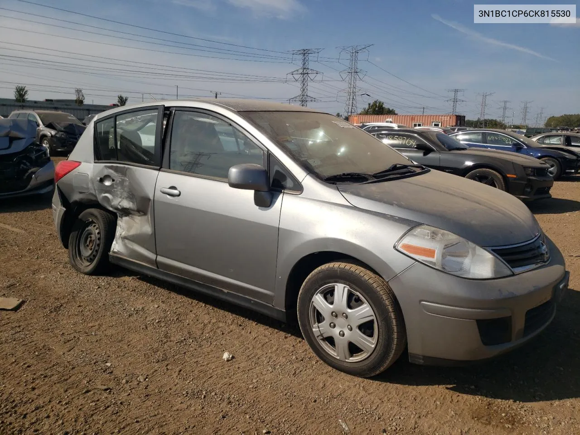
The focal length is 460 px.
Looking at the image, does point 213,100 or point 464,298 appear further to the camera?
point 213,100

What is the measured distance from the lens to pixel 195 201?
355 cm

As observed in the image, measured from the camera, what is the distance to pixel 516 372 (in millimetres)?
3029

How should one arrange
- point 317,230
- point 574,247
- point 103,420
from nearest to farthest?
point 103,420, point 317,230, point 574,247

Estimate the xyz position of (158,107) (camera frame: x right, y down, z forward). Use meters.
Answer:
(-1.14, -0.96, 4.05)

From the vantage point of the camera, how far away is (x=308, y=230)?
2984 mm

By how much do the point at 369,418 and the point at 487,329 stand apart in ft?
2.69

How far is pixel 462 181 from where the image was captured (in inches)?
152

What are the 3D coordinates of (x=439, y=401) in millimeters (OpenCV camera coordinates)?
(880, 1083, 2732)

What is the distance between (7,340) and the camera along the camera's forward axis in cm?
333

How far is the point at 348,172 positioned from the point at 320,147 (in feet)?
1.16

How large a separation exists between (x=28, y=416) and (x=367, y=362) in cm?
192

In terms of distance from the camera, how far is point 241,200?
3.32 meters

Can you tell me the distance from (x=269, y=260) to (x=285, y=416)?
1025 millimetres

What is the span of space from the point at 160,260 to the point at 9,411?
5.22 ft

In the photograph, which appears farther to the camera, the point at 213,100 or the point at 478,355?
the point at 213,100

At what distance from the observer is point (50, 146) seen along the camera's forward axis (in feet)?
54.2

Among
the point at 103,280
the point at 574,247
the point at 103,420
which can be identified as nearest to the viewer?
the point at 103,420

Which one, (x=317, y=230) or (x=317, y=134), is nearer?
(x=317, y=230)

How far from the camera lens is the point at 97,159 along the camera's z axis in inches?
176

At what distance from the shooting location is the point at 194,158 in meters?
3.72

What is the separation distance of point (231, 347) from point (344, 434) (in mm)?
1162

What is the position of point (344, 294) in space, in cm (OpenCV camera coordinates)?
(34, 47, 287)
